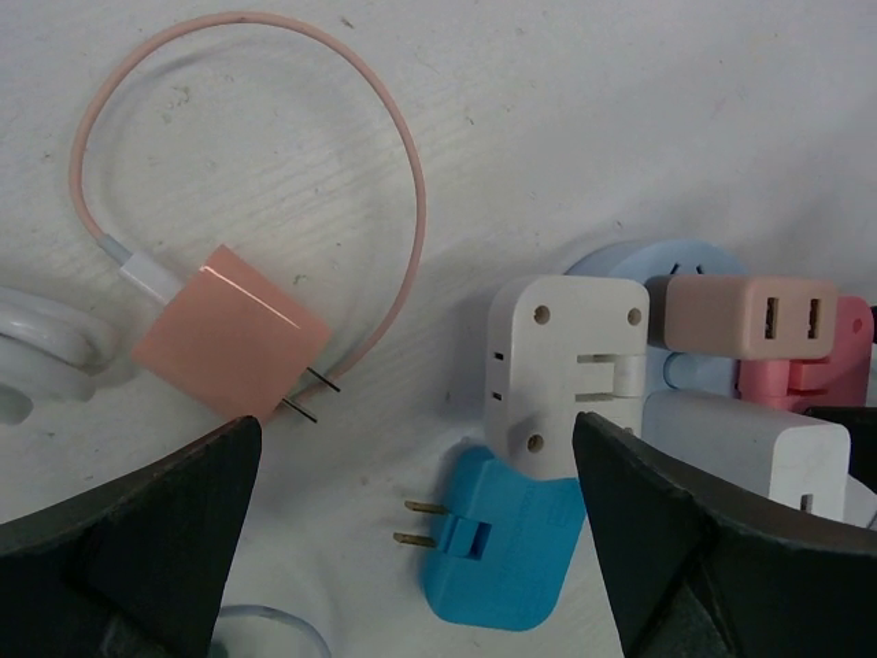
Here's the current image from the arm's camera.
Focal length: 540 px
1. In a straight line, is the round blue socket within 24 cm of where the gripper's fingertips are?
Yes
2. Considering the location of the round blue socket at pixel (640, 261), what displacement along the camera's left/right, up/down and forward/back would the white adapter at pixel (567, 336) need to reach it?
3.4 cm to the right, 2.8 cm up, 3.1 cm forward
